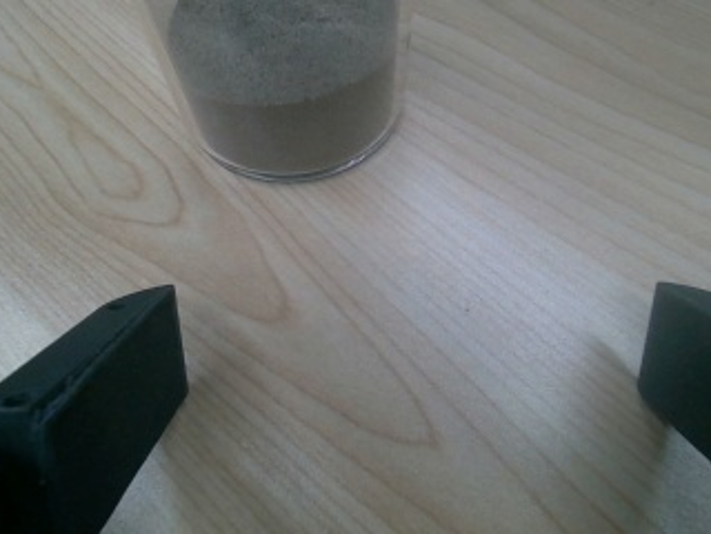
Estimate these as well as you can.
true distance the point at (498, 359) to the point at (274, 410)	5.0 cm
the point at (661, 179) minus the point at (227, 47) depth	3.2 cm
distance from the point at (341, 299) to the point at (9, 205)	9.4 cm
